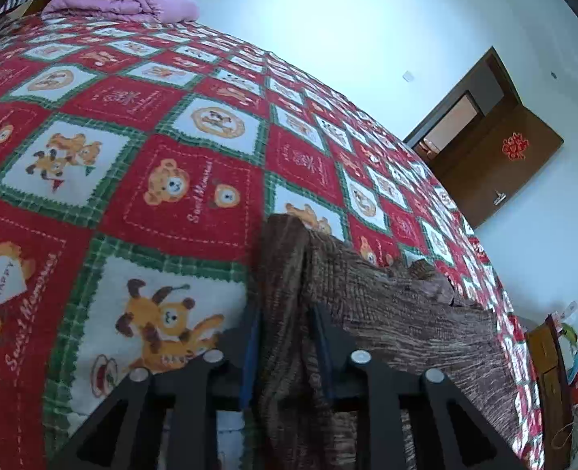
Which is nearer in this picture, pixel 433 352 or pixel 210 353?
pixel 210 353

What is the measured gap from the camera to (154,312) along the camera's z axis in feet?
0.304

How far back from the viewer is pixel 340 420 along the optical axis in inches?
3.58

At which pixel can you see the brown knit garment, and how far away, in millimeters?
(394,307), 178 millimeters

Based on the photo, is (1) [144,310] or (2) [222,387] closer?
(2) [222,387]

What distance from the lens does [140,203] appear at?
0.121 meters

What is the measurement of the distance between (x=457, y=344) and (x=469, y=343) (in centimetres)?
4.7

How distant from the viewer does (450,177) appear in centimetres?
242.1

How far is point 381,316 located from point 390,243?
14.5cm

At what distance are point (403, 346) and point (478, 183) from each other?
9.245ft

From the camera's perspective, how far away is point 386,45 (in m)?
1.472

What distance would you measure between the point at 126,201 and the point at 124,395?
104 millimetres

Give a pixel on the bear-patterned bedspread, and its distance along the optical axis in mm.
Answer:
[138, 174], 132 mm

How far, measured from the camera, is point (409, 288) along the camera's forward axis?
0.216 meters

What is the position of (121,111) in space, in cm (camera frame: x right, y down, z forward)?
(-13.7, -10.5, 15.3)

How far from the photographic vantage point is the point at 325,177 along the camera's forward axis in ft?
0.875

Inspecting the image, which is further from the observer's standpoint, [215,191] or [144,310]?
[215,191]

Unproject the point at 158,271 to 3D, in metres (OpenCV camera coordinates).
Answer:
(-0.062, 0.017, 0.106)

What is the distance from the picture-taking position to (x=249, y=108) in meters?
0.267
